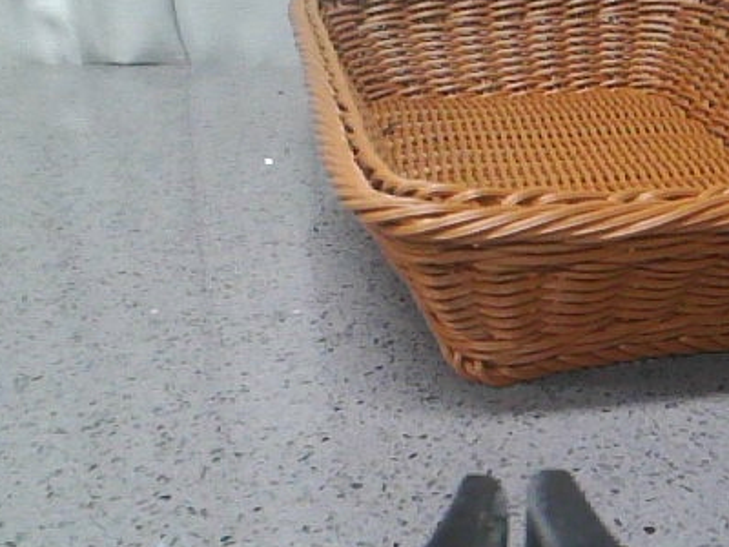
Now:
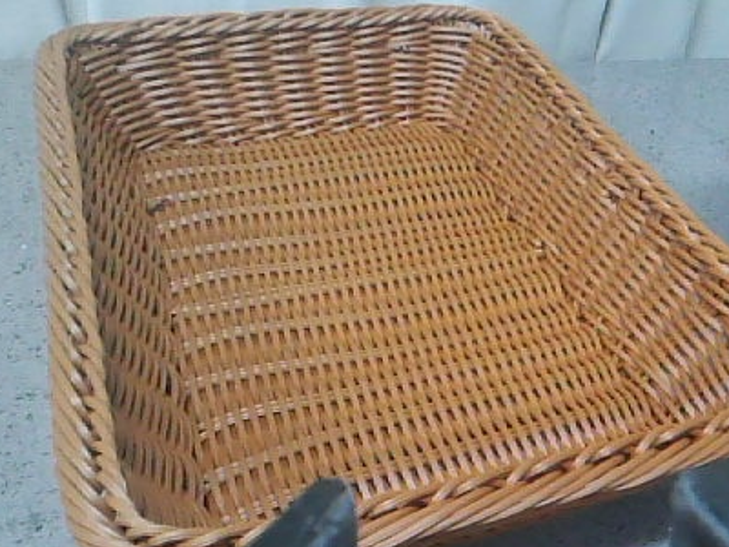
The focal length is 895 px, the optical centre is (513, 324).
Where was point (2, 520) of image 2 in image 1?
[250, 314]
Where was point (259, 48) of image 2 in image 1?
[481, 13]
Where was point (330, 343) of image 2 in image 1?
hidden
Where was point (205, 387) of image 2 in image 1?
hidden
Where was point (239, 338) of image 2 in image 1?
hidden
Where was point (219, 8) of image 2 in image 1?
hidden
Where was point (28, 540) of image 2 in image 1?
[273, 328]
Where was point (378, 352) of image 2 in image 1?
hidden
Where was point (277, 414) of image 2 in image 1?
hidden
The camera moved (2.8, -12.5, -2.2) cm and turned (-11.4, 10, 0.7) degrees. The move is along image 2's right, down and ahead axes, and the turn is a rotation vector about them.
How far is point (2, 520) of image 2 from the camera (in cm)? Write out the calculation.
Same point in image 1: (250, 314)
Lens distortion: small
Without the rotation = (250, 314) rotated by (11.4, -10, -0.7) degrees = (59, 130)
Parallax in y = 130 - 520 = -390 px
Pixels from centre = 130 - 324 = -194 px
Depth = (focal length · move down - pixels from centre · move ahead) / parallax = (895 · (-12.5) - (-194) · (-2.2)) / (-390) = (-11187.5 - 426.8) / (-390) = -11614.3 / (-390) = 29.8 cm
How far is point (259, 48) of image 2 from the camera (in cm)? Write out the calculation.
Same point in image 1: (481, 13)
Lens distortion: small
Without the rotation = (481, 13) rotated by (11.4, -10, -0.7) degrees = (305, -214)
Parallax in y = -214 - 48 = -262 px
Pixels from centre = -214 - 324 = -538 px
Depth = (focal length · move down - pixels from centre · move ahead) / parallax = (895 · (-12.5) - (-538) · (-2.2)) / (-262) = (-11187.5 - 1183.6) / (-262) = -12371.1 / (-262) = 47.2 cm
